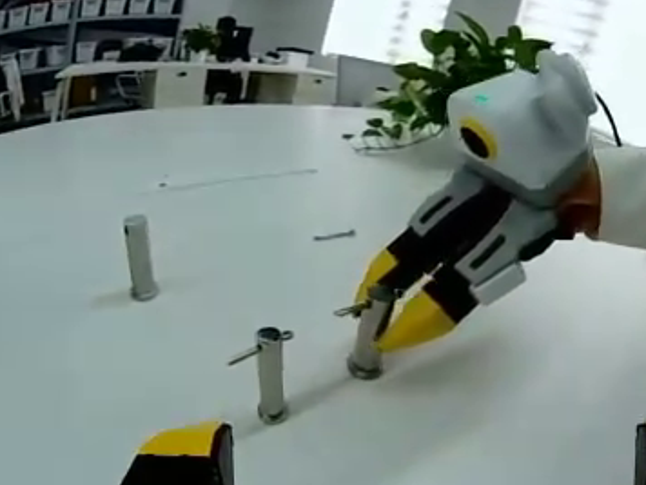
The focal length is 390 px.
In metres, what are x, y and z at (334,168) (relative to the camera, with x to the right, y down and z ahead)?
(0.018, -0.128, 0.659)

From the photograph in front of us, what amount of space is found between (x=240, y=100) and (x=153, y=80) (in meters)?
1.479

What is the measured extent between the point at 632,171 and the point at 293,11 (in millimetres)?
5329

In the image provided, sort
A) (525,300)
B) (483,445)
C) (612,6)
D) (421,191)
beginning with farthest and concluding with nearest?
1. (612,6)
2. (421,191)
3. (525,300)
4. (483,445)

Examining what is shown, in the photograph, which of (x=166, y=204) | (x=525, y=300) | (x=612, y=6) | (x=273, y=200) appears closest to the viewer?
(x=525, y=300)

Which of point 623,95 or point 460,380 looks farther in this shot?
point 623,95

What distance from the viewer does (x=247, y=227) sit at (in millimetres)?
424

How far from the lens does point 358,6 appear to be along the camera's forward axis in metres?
3.574

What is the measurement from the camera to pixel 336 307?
0.319 m

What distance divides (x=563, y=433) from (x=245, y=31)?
3.953 m

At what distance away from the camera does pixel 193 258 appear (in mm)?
357

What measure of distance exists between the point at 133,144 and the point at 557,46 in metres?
2.558

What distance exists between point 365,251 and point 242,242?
0.432ft

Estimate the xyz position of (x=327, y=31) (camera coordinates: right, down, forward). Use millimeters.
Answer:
(-85, -2420, 4013)

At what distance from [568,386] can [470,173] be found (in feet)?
0.627

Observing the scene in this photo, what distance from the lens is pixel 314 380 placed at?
24.5 cm

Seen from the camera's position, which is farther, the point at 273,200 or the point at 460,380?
the point at 273,200

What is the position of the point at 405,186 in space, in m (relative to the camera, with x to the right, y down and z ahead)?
(0.136, -0.095, 0.627)

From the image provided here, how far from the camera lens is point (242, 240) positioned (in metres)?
0.399

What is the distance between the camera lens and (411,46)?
3.075 m

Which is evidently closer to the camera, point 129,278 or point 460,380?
point 460,380

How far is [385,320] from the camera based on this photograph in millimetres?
232

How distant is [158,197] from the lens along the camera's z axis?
467mm
